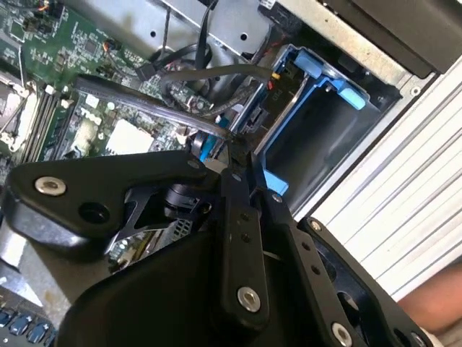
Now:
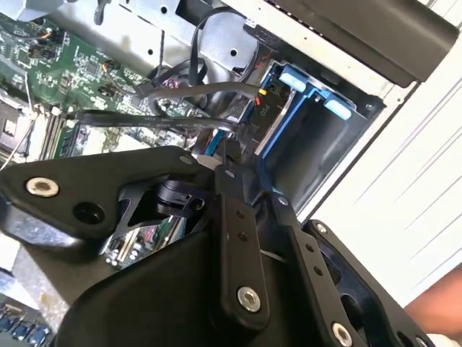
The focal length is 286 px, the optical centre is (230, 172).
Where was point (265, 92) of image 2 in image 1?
[278, 77]
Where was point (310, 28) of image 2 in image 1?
[333, 11]
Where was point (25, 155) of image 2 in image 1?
[14, 135]
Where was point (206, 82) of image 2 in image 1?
[210, 67]
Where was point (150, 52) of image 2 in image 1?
[153, 34]
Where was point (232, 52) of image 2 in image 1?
[242, 36]
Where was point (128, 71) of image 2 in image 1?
[129, 52]
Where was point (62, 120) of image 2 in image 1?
[56, 100]
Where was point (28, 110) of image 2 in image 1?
[20, 87]
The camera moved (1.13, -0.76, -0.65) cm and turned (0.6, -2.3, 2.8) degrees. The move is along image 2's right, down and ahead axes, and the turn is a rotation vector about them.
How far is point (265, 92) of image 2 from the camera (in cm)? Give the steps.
Same point in image 1: (278, 77)
Lens distortion: small
Without the rotation = (278, 77) rotated by (-0.6, 2.3, -2.8) degrees = (285, 77)
Shift in x = 285 − 265 = 20 px
Pixels from centre = 285 − 230 = 55 px
Depth = (focal length × move right − pixels from centre × move ahead) ÷ shift = (286 × 1.13 − 55 × (-0.65)) ÷ 20 = (323.18 − (-35.75)) ÷ 20 = 358.93 ÷ 20 = 17.9 cm
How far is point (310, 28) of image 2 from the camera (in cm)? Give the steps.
Same point in image 1: (333, 11)
Lens distortion: small
Without the rotation = (333, 11) rotated by (-0.6, 2.3, -2.8) degrees = (337, 7)
Shift in x = 337 − 310 = 27 px
Pixels from centre = 337 − 230 = 107 px
Depth = (focal length × move right − pixels from centre × move ahead) ÷ shift = (286 × 1.13 − 107 × (-0.65)) ÷ 27 = (323.18 − (-69.55)) ÷ 27 = 392.73 ÷ 27 = 14.5 cm
